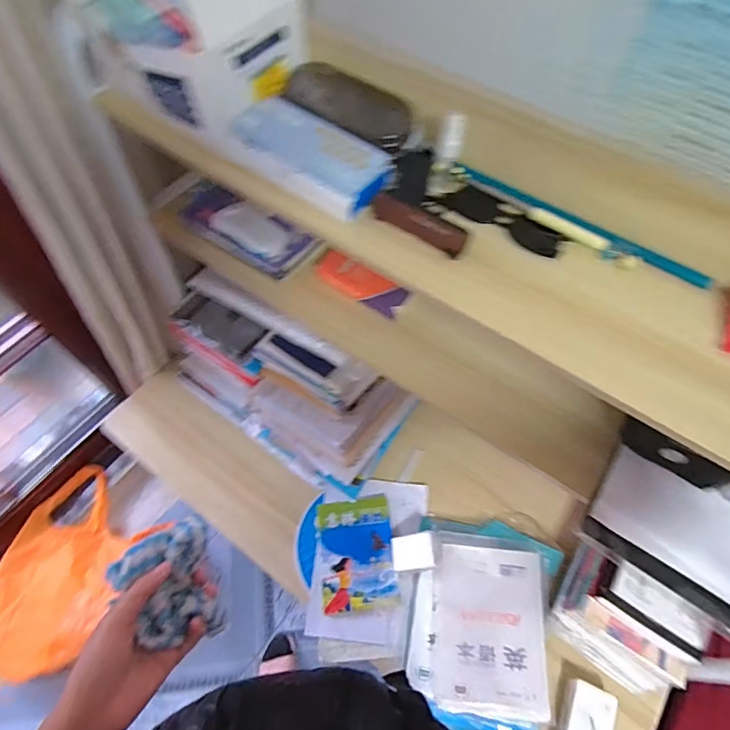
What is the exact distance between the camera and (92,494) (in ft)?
4.71

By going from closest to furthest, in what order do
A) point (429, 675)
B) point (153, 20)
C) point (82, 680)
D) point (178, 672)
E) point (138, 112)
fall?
point (82, 680)
point (153, 20)
point (138, 112)
point (429, 675)
point (178, 672)

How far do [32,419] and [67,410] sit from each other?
101 millimetres

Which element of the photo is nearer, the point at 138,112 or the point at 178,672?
the point at 138,112

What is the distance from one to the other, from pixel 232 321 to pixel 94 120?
1.309ft

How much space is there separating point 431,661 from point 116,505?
103.7cm

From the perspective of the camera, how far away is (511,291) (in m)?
0.50

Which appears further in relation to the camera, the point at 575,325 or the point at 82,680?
the point at 575,325

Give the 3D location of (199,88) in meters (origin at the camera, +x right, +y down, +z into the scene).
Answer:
(-0.179, -0.300, 0.522)

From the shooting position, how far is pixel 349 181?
520 mm

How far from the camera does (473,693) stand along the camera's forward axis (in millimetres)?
812

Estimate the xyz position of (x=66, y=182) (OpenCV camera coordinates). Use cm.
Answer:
(-42.2, -25.8, 68.0)

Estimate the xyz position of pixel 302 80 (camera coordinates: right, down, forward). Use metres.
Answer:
(-0.077, -0.349, 0.590)

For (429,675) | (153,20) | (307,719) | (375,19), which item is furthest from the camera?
(429,675)

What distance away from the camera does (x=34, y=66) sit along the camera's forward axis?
0.57 metres

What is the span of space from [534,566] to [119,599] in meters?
0.75

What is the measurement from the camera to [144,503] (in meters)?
1.43

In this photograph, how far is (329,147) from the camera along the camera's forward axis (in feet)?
1.71

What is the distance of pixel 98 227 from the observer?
2.517ft

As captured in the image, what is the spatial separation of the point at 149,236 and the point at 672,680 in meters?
1.17

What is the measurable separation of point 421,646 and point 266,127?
853mm

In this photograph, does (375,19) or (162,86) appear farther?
(375,19)

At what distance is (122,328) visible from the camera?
986mm
